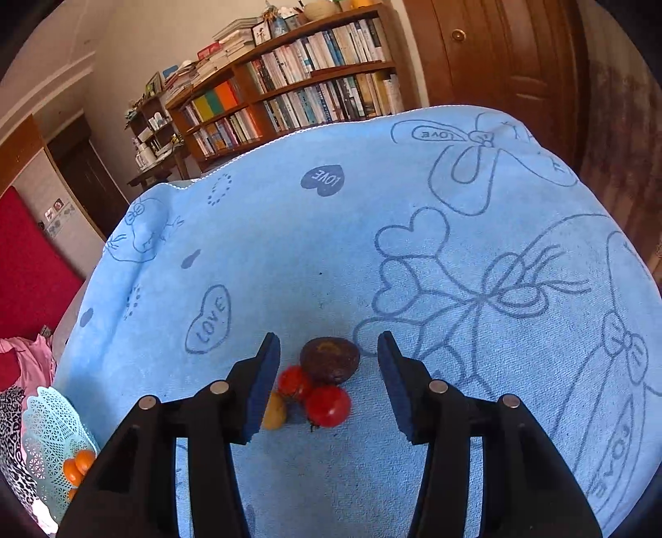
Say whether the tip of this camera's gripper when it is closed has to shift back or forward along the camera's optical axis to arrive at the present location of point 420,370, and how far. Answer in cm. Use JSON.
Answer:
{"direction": "back", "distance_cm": 4.4}

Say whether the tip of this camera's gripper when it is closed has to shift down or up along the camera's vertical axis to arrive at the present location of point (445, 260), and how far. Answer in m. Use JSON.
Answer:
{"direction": "up", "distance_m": 0.047}

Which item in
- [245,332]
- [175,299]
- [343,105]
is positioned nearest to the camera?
[245,332]

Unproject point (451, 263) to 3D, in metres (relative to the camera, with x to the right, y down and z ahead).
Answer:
(0.103, -0.008, 0.197)

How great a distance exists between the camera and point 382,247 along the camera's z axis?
0.230 m

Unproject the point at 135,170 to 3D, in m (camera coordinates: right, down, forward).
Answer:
(-2.979, -1.584, 2.852)

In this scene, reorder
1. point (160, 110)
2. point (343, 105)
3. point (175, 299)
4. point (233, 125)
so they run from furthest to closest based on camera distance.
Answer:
point (160, 110) → point (233, 125) → point (343, 105) → point (175, 299)

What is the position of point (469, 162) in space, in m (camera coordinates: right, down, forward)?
(0.176, -0.139, 0.262)

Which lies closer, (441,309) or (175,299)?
(441,309)

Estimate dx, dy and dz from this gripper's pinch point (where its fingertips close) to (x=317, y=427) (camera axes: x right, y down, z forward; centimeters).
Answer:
(-0.9, 6.8, 2.0)

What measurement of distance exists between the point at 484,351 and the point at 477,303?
39 millimetres

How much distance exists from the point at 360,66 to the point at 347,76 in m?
0.122

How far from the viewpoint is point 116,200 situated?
12.330ft

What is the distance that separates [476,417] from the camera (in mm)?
62

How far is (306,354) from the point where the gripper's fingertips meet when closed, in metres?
0.041

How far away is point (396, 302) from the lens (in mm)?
193

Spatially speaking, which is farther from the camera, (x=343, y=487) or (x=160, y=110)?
(x=160, y=110)

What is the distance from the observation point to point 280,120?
121.1 centimetres

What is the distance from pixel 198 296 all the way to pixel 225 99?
1.562 meters

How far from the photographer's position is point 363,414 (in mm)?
148

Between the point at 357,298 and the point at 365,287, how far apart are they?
0.040 ft

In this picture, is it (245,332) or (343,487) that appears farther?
(245,332)

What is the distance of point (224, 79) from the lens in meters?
1.109

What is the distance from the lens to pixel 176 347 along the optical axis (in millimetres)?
228

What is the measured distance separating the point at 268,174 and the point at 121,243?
283 mm

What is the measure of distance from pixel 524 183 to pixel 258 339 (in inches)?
13.08

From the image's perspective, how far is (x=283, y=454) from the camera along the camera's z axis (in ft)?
0.466
